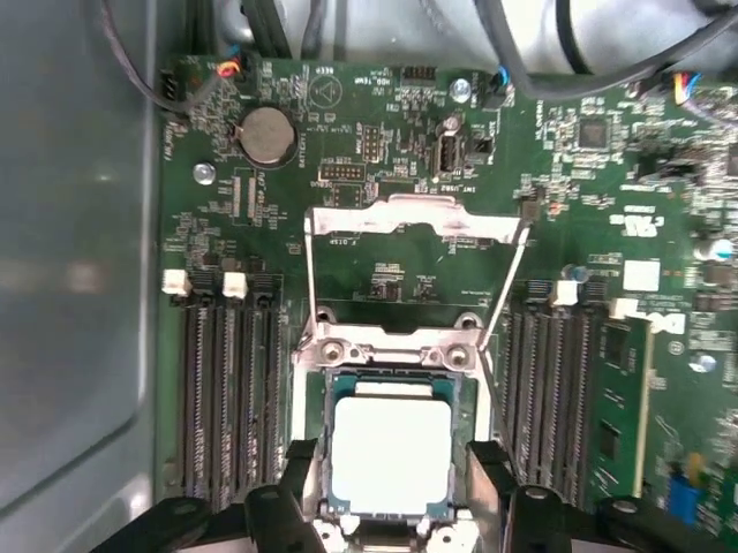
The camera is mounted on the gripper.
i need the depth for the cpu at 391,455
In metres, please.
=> Approximately 0.17 m.
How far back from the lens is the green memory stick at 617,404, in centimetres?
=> Approximately 16 cm.
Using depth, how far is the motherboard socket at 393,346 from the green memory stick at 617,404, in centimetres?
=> Approximately 8 cm.
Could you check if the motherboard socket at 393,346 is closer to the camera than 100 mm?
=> Nope.
